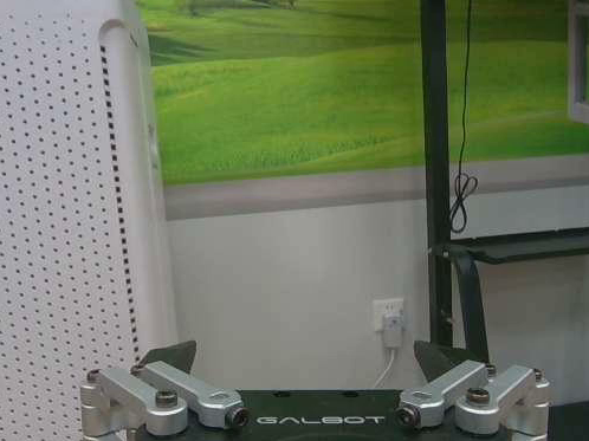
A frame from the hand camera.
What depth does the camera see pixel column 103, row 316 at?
462 millimetres.

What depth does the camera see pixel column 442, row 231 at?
864 millimetres.

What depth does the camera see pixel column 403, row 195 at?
958 millimetres.

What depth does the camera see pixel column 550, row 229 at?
997 millimetres.

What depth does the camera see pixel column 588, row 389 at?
1069 millimetres.

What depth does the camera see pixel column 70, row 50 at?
437 millimetres.

